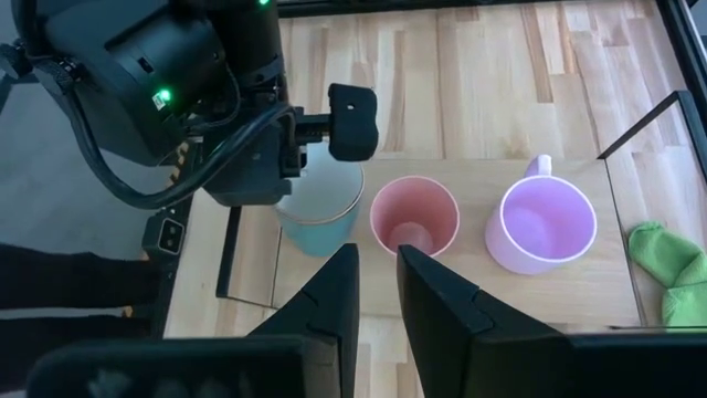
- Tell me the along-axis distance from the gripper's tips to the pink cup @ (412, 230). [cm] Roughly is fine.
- ~29 centimetres
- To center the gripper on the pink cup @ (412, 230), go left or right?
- right
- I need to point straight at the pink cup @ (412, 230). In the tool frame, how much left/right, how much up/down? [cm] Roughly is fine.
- right: 6 centimetres and down: 13 centimetres
